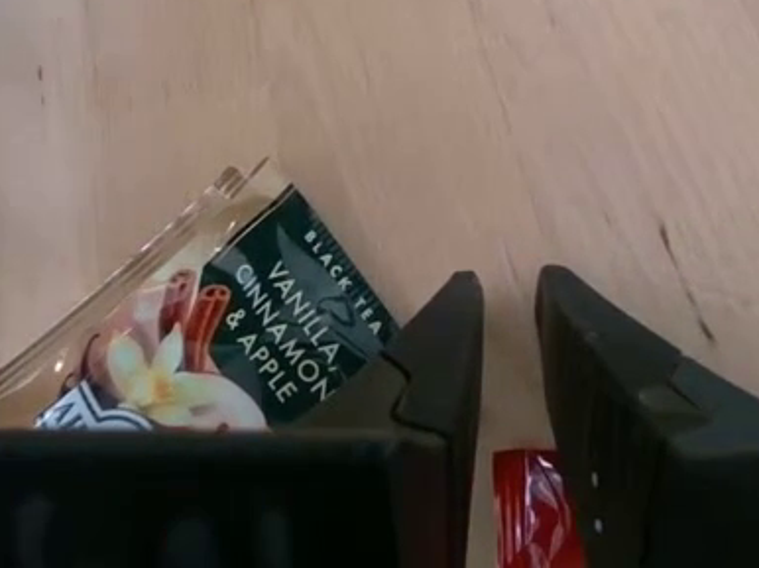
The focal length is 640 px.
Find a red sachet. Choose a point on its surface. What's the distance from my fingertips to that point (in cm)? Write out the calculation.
Where the fingertips would meet: pixel (510, 321), depth ~ 10.9 cm
Red sachet: pixel (533, 510), depth ~ 8.9 cm
Forward = object depth - fingertip depth = 8.9 - 10.9 = -2.0 cm
Right of the fingertips ~ 0.1 cm
Down from the fingertips ~ 2.3 cm
Total distance = sqrt(forward**2 + right**2 + down**2) = sqrt((-2.0)**2 + 0.1**2 + 2.3**2) = 3.0 cm
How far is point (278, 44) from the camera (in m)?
0.121
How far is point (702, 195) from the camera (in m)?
0.088
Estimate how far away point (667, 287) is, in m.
0.087
